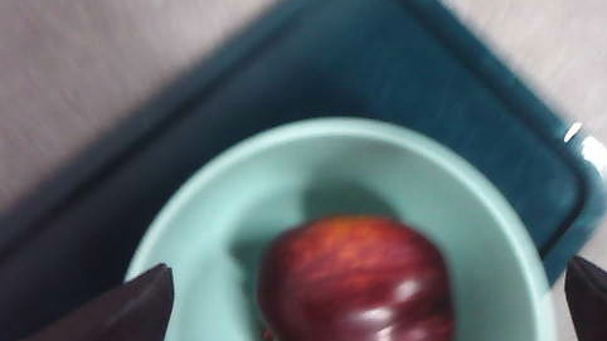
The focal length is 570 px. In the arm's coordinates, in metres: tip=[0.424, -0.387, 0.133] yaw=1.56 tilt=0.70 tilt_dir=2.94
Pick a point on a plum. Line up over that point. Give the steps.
Plum: at (358, 321)
Going straight down, the gripper lands at: (347, 293)
Gap right in the picture ~ 0.003 m
Gap up in the picture ~ -0.008 m
Picture right, in the arm's axes = (cos(yaw), sin(yaw)) = (cos(1.56), sin(1.56)) = (0.011, 1.000)
Picture up, in the arm's axes = (-sin(yaw), cos(yaw)) = (-1.000, 0.011)
Move = gap right * picture right + gap up * picture up = 0.003 * (0.011, 1.000) + (-0.008) * (-1.000, 0.011) = (0.008, 0.003) m
New position = tip + move = (0.424, -0.387) + (0.008, 0.003) = (0.432, -0.384) m
Distance to move = sqrt(0.008**2 + 0.003**2) = 0.009 m
Lined up already (within 0.02 m)? 0.009 < 0.02, so yes
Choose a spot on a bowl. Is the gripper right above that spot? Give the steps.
Bowl: at (501, 252)
Going straight down, the gripper lands at: (347, 293)
Gap right in the picture ~ 0.052 m
Gap up in the picture ~ 0.015 m
Picture right, in the arm's axes = (cos(yaw), sin(yaw)) = (cos(1.56), sin(1.56)) = (0.011, 1.000)
Picture up, in the arm's axes = (-sin(yaw), cos(yaw)) = (-1.000, 0.011)
Move = gap right * picture right + gap up * picture up = 0.052 * (0.011, 1.000) + 0.015 * (-1.000, 0.011) = (-0.014, 0.052) m
New position = tip + move = (0.424, -0.387) + (-0.014, 0.052) = (0.410, -0.335) m
Distance to move = sqrt((-0.014)**2 + 0.052**2) = 0.054 m
Lined up (within 0.02 m)? 0.054 >= 0.02, so no
